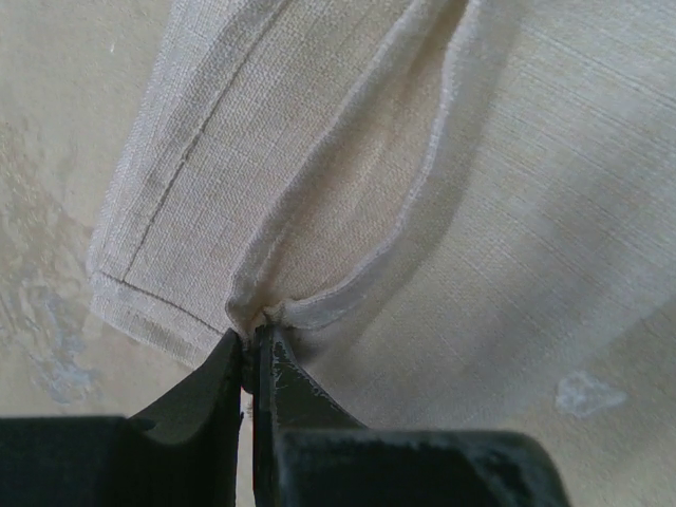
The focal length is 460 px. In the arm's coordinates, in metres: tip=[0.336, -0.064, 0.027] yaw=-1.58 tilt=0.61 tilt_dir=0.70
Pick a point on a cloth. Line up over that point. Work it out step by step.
Cloth: pixel (418, 176)
Where the gripper would land: (272, 318)
Error right in the image ≈ 0.043 m
Error up in the image ≈ 0.053 m
Image right, in the arm's axes = (cos(yaw), sin(yaw)) = (cos(-1.58), sin(-1.58)) = (-0.009, -1.000)
Image up, in the arm's axes = (-sin(yaw), cos(yaw)) = (1.000, -0.009)
Move = error right * image right + error up * image up = 0.043 * (-0.009, -1.000) + 0.053 * (1.000, -0.009) = (0.053, -0.043) m
Goal = tip + move = (0.336, -0.064) + (0.053, -0.043) = (0.389, -0.107) m
Length of the move = sqrt(0.053^2 + (-0.043)^2) = 0.068 m
Lined up to begin with (within 0.02 m)? 0.068 >= 0.02, so no
